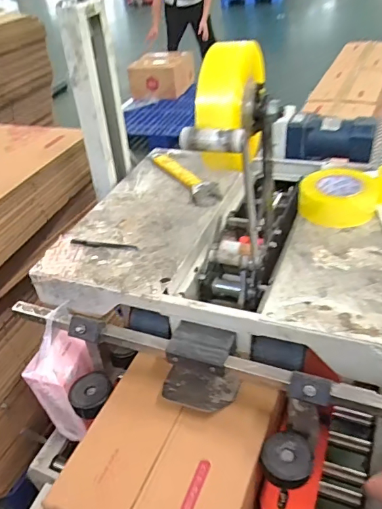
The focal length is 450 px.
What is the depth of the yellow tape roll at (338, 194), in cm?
82.8
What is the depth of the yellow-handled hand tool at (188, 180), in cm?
100.5
